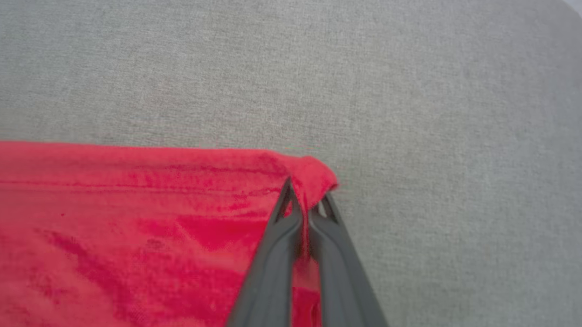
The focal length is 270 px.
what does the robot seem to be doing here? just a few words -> gripping or folding a cloth
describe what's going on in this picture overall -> a piece of red cloth lies on a plain grey surface, coming in from the left side. a dark two-fingered gripper reaches up from the bottom and is at the cloth's right end, where the fabric bunches up a bit between the fingertips.
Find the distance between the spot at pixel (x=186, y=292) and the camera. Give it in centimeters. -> The camera is 16.4 cm from the spot at pixel (x=186, y=292).
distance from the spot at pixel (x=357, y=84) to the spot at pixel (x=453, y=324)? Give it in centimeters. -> My estimate is 18.0 cm.
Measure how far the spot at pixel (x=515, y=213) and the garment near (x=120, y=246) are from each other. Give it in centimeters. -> Estimated: 27.5 cm.
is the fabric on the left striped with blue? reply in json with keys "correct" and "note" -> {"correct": false, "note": "the fabric is plain red, with no blue stripes"}
